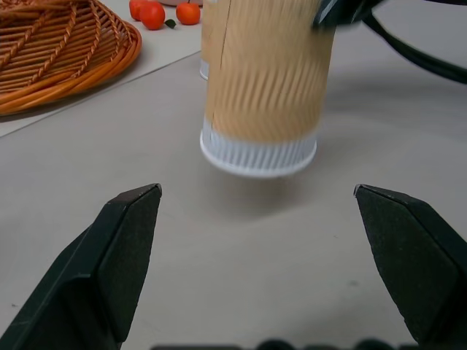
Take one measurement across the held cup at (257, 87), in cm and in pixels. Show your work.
Real size ≈ 6.5 cm
Endpoints: (207, 87), (325, 89)
Apparent size = √((325 − 207)² + (89 − 87)²) = 118 px
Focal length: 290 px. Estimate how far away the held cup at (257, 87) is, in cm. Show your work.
Distance = focal length × real size ÷ apparent size = 290 × 6.5 ÷ 118 = 16.0 cm
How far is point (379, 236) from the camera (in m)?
0.089
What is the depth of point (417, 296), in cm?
7.1
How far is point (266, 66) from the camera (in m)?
0.140
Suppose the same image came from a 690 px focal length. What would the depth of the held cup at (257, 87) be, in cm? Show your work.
Distance = focal length × real size ÷ apparent size = 690 × 6.5 ÷ 118 = 38.0 cm
